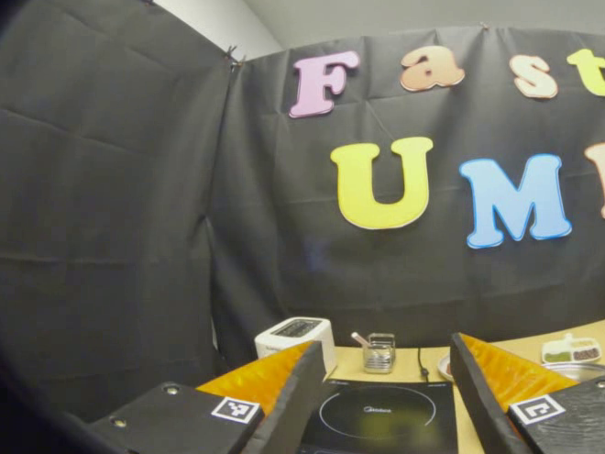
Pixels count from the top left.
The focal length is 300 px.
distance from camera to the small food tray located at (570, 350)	18.1 inches
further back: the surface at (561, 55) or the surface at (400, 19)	the surface at (400, 19)
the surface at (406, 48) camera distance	38.9 inches
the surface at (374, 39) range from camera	41.9 inches
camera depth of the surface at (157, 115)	37.9 inches
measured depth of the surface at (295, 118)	44.5 inches
